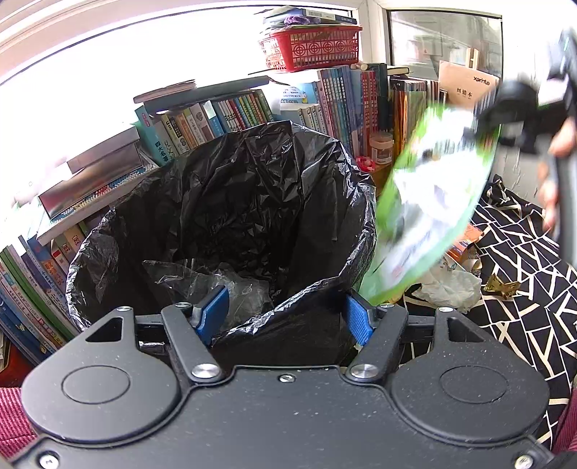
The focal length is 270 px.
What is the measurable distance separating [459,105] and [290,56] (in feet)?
1.532

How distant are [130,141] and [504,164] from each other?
2.624 feet

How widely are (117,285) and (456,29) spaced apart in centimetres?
89.3

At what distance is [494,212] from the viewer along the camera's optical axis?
527 mm

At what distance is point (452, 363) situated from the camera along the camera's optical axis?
0.058m

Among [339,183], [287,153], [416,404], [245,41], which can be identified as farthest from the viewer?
[245,41]

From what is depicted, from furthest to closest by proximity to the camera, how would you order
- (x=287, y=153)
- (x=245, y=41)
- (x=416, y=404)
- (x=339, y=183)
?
1. (x=245, y=41)
2. (x=287, y=153)
3. (x=339, y=183)
4. (x=416, y=404)

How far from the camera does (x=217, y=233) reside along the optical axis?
0.355 metres

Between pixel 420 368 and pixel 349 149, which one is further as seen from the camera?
pixel 349 149

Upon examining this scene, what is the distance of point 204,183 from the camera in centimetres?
32.3

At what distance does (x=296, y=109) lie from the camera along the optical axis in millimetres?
423

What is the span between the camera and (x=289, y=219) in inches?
13.48

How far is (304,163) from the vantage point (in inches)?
12.00

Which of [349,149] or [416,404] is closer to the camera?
[416,404]

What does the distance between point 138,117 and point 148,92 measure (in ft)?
0.114

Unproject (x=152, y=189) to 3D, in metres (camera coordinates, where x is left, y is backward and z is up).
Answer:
(0.160, -0.291, 0.053)

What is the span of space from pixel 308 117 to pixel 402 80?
10.60 inches

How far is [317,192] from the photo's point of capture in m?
0.296

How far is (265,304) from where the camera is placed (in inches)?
13.88

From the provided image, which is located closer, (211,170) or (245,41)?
(211,170)

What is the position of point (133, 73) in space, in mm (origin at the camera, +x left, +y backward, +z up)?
(310, -407, 320)

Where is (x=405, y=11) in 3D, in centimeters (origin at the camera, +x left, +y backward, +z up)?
(-34.4, -53.2, 64.2)

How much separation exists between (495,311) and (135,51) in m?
0.799
